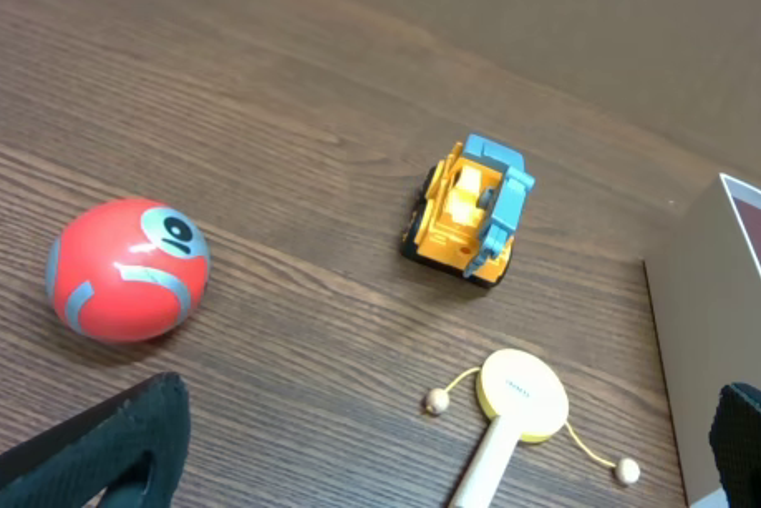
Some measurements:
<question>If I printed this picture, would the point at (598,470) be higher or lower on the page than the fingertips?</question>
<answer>Lower.</answer>
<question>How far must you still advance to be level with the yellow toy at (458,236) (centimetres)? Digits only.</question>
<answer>18.8</answer>
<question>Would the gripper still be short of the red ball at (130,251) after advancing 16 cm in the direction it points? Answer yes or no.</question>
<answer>No.</answer>
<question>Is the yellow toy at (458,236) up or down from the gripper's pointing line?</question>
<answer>down</answer>
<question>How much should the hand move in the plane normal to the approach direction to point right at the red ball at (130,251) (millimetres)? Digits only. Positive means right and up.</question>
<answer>(-122, -30)</answer>
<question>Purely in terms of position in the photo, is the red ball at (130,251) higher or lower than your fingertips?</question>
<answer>Higher.</answer>
